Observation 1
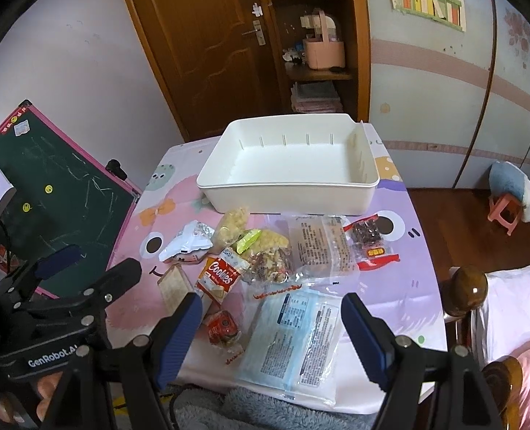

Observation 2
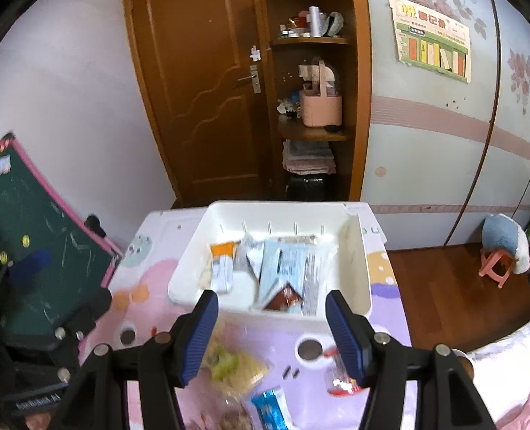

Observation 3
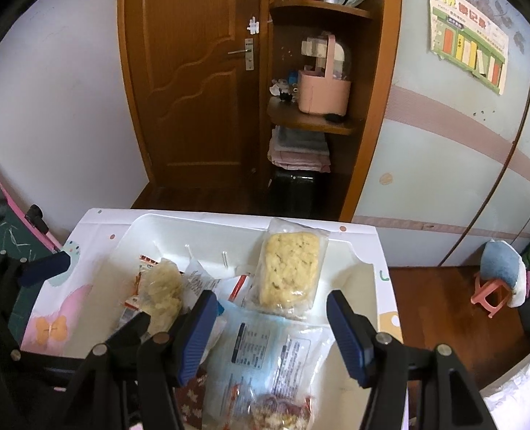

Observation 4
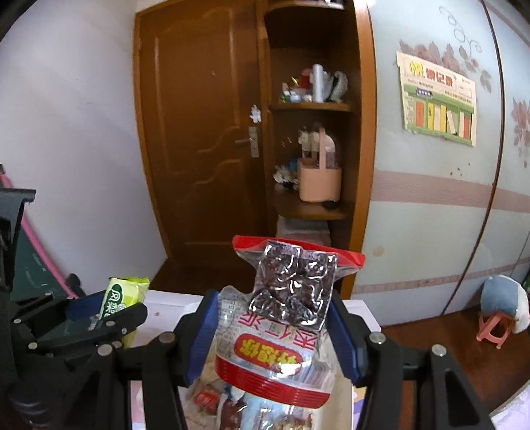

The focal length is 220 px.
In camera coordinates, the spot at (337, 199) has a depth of 929 mm.
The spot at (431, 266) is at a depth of 859 mm.
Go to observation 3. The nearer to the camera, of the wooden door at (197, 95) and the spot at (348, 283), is the spot at (348, 283).
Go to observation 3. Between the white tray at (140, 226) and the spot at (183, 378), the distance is 273 mm.
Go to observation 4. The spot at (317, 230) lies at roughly 1182 mm from the camera.
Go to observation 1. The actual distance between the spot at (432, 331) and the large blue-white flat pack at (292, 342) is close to 215 mm.
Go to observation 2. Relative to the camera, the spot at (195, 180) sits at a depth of 1746 mm.
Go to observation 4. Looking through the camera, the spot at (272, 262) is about 109 mm away.
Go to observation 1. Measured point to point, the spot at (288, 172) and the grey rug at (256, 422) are 470 mm apart.
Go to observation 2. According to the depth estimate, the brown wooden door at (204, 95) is 1299 mm from the camera.
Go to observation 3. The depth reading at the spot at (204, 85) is 1105 mm.
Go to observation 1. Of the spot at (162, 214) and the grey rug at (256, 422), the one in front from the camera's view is the grey rug at (256, 422).
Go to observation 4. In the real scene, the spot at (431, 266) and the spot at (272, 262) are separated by 1138 mm, point to point.
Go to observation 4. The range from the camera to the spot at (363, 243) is 834 mm.
